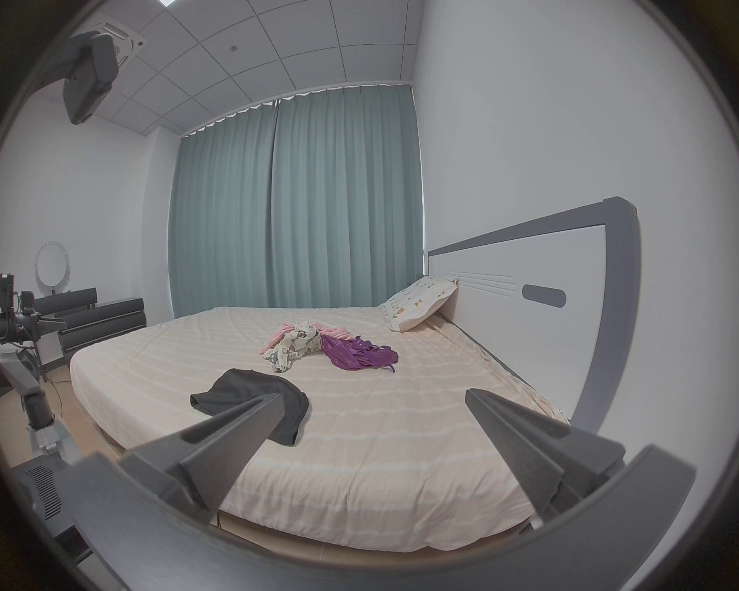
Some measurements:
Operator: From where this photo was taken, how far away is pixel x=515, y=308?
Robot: approximately 0.507 m
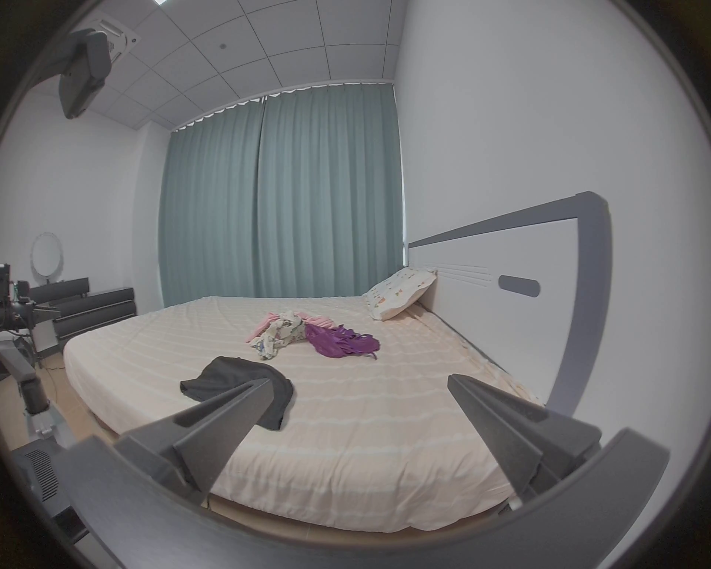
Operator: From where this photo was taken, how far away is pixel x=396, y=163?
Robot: approximately 1.808 m
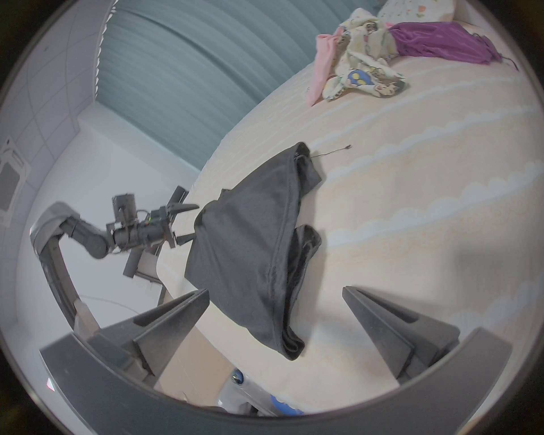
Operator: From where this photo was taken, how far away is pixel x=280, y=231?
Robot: approximately 0.134 m
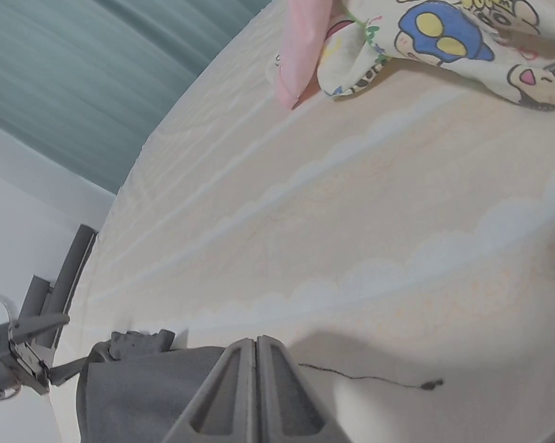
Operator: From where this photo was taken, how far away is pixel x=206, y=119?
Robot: approximately 0.420 m
